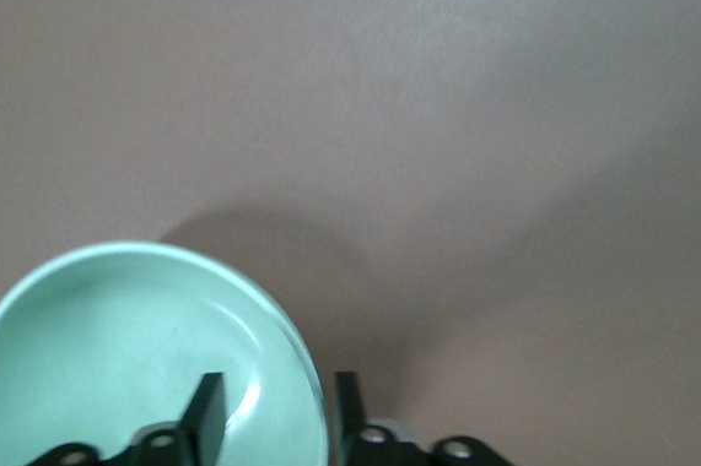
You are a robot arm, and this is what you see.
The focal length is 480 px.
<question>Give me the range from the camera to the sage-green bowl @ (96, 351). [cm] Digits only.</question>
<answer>19.5</answer>
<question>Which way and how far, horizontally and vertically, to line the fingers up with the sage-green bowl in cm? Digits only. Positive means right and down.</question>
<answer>-7.8, -0.2</answer>
